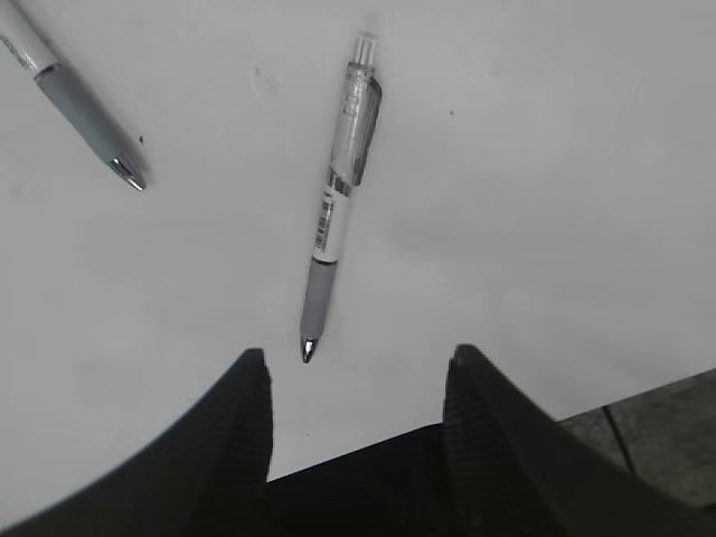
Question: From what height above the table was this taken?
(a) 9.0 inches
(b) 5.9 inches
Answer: (a)

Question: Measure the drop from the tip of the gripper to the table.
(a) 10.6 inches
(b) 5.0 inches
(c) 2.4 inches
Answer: (b)

